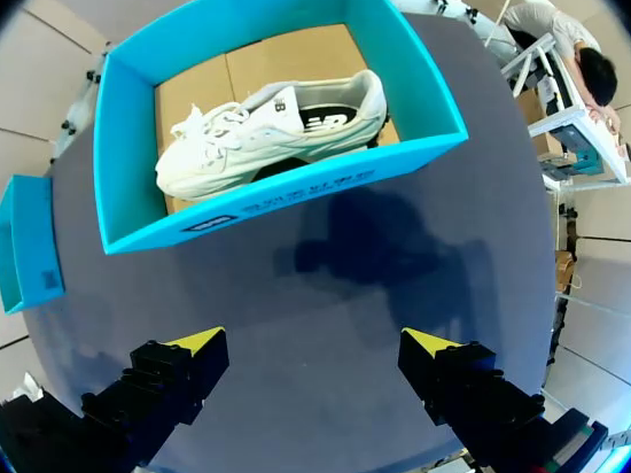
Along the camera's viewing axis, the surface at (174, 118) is 30.9 cm out.
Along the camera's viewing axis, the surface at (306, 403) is 32.7 cm out.
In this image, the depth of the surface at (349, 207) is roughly 31.5 cm.
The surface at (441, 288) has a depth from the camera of 31.7 cm.
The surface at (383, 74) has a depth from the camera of 27.1 cm.
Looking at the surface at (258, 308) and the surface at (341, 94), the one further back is the surface at (258, 308).
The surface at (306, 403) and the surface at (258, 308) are 18.5 cm apart.
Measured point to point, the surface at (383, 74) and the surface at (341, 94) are 9.7 cm apart.
